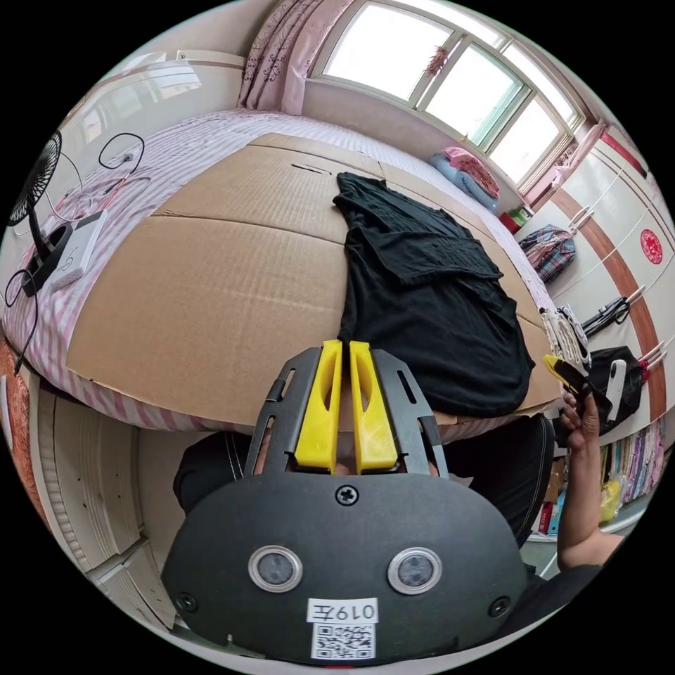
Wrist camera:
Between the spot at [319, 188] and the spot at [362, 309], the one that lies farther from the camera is the spot at [319, 188].
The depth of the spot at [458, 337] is 39.8 centimetres.
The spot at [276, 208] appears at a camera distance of 39.1 centimetres.
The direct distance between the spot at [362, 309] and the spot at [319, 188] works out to 46.7 centimetres.
